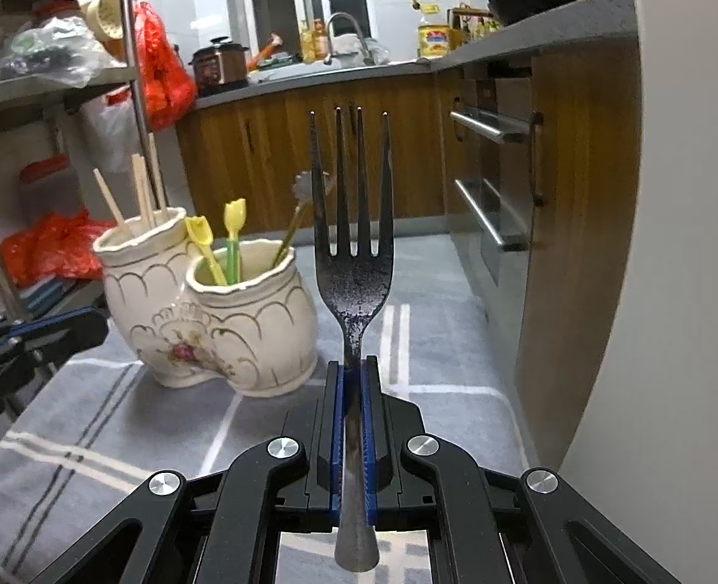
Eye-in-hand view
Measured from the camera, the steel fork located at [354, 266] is 14.4 cm away.
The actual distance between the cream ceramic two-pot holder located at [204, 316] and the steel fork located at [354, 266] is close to 14.5 cm.
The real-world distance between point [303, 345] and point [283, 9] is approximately 231.1 cm.
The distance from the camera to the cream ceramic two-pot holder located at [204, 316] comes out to 24.3 cm.
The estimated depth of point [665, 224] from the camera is 13.5 cm.
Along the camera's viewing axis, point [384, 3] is 165.6 cm out.
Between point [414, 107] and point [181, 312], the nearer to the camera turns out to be point [181, 312].
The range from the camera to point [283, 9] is 178.8 cm.
